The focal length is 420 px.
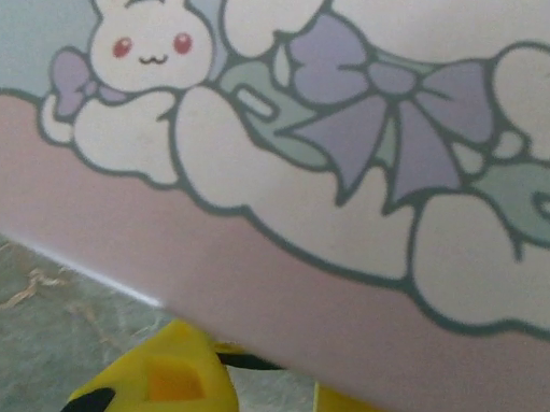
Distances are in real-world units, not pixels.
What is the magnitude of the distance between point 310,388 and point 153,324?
0.055 m

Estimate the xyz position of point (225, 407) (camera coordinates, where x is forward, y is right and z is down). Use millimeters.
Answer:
(69, -8, 32)

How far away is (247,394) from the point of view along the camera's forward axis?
134mm

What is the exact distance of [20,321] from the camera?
153mm

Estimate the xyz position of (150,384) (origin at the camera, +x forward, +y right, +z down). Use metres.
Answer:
(0.076, -0.022, 0.032)

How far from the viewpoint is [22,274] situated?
153 millimetres

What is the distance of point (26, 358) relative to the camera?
15.2cm

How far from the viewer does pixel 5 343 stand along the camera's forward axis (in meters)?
0.154

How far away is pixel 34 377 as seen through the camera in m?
0.151

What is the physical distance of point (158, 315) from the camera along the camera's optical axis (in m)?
0.140

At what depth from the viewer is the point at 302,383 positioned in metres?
0.130

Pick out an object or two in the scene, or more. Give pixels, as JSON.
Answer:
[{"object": "padlock", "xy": [250, 360]}, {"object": "pastel tin", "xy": [363, 143]}]
